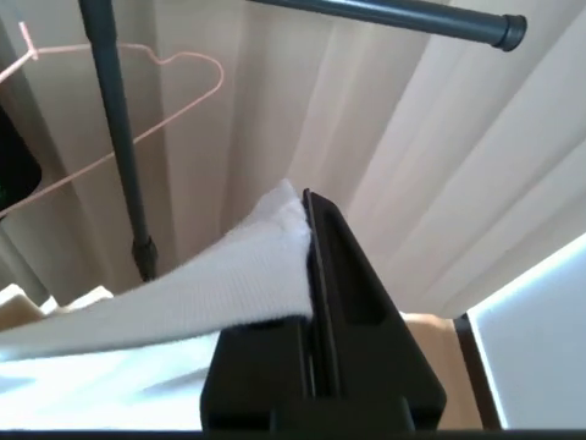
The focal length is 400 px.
Ranking pixel (x=558, y=339) and pixel (x=5, y=230) by depth, the farther comes out as pixel (x=558, y=339).
The distance from the camera to pixel (x=73, y=171) comes out to 76.4 centimeters.
Looking at pixel (x=565, y=240) and pixel (x=12, y=191), the one further back is pixel (x=565, y=240).
The image puts pixel (x=434, y=58) at a depth of 64.0 centimeters.
